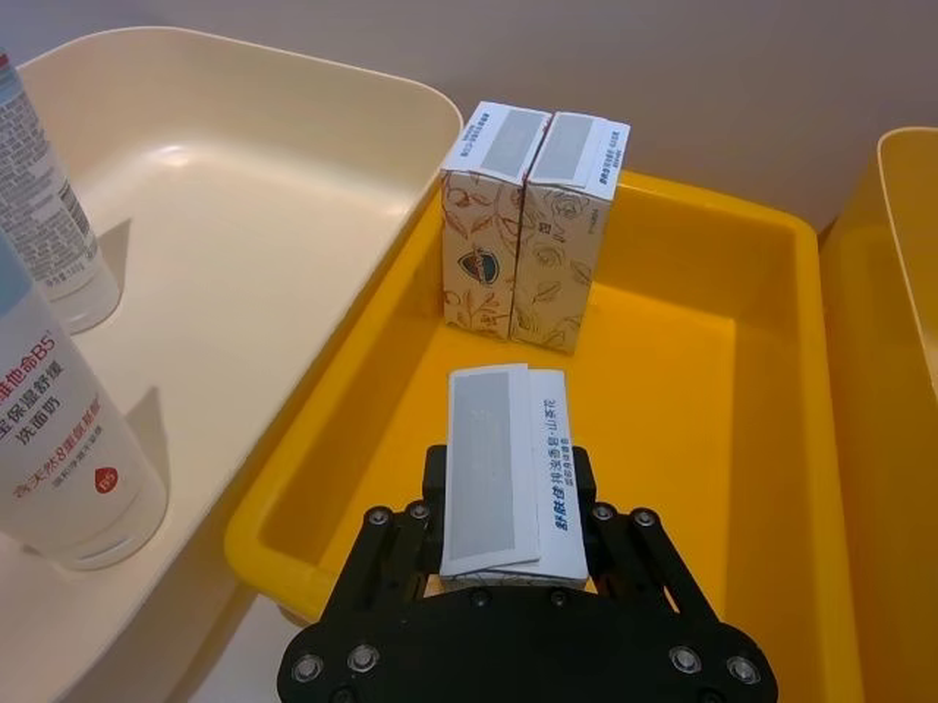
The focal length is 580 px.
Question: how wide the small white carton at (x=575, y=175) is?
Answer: 3.4 cm

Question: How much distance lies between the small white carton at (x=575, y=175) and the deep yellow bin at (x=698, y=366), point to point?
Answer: 13.5 cm

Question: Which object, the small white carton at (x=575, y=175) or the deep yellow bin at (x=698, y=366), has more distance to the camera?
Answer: The deep yellow bin

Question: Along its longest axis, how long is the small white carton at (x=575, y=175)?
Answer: 11.1 cm

